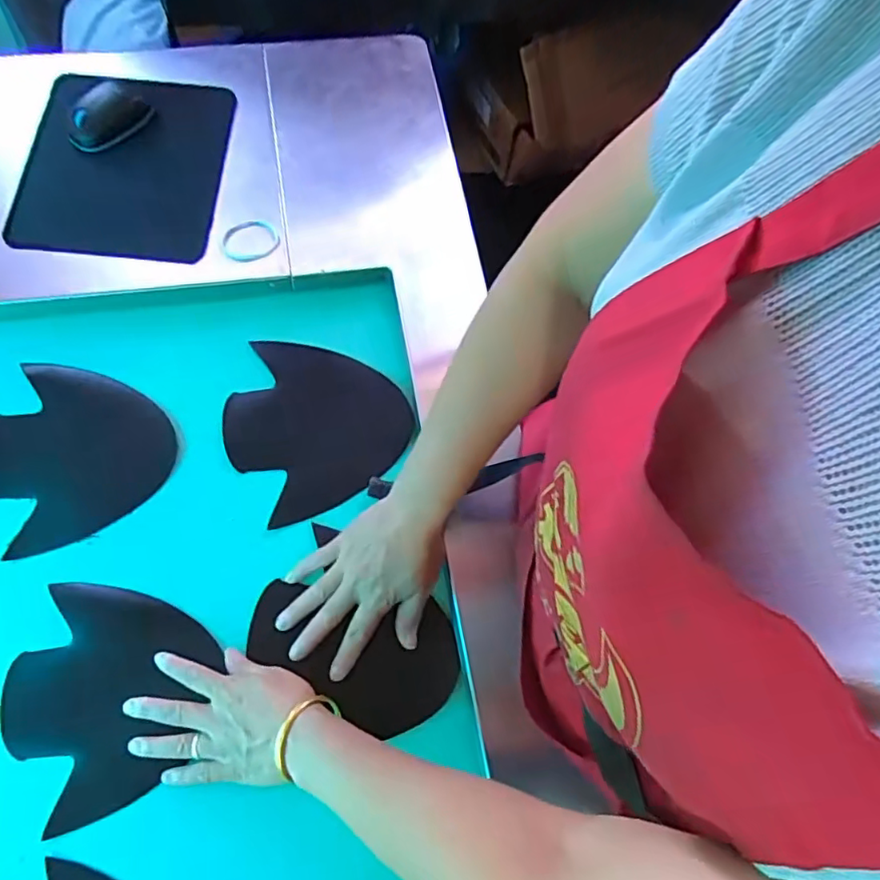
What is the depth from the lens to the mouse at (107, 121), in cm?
64.8
